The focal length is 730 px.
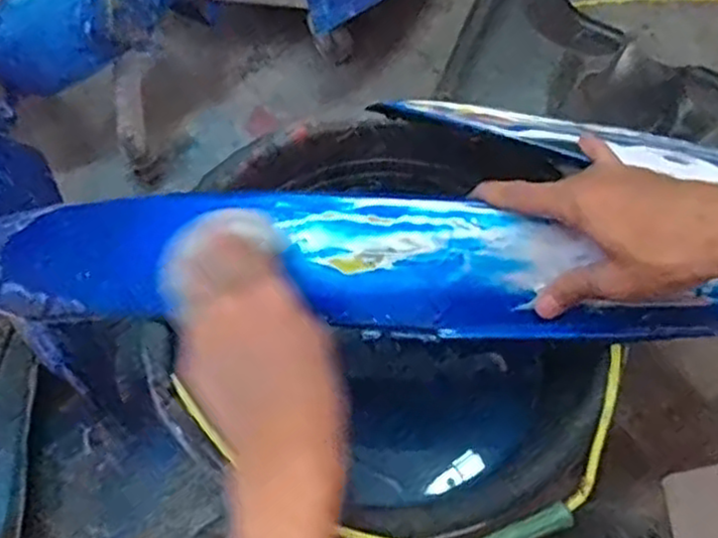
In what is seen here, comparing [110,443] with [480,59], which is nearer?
[110,443]

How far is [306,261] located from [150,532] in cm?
35.9

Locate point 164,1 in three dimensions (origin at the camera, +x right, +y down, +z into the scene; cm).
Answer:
(-19.2, -26.5, 72.4)

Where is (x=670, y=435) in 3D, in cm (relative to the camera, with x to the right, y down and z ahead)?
(31.0, 16.7, 72.2)

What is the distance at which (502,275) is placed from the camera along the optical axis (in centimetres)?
47.0

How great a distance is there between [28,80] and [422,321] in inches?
18.84

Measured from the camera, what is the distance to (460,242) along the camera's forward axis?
468 millimetres

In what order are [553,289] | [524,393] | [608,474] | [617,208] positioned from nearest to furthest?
1. [617,208]
2. [553,289]
3. [524,393]
4. [608,474]

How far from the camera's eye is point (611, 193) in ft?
1.34

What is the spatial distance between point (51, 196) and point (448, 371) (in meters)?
0.40

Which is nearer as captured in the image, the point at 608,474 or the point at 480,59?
the point at 608,474

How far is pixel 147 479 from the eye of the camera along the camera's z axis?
27.58 inches

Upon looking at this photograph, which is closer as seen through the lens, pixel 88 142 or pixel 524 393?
pixel 524 393

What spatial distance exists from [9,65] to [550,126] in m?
0.51

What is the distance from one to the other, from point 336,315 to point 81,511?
1.241 ft

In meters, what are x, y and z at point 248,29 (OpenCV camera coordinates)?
(-0.143, -0.310, 0.947)

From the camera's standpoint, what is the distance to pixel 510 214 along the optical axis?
0.47 m

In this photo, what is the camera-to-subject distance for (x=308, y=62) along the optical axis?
3.037 ft

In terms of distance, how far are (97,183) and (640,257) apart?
0.66 meters

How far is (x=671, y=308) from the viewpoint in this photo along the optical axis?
0.48 metres

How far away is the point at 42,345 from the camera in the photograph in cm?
62.7

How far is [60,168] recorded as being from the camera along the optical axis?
0.87 m

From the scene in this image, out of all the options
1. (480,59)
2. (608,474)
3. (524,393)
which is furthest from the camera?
(480,59)
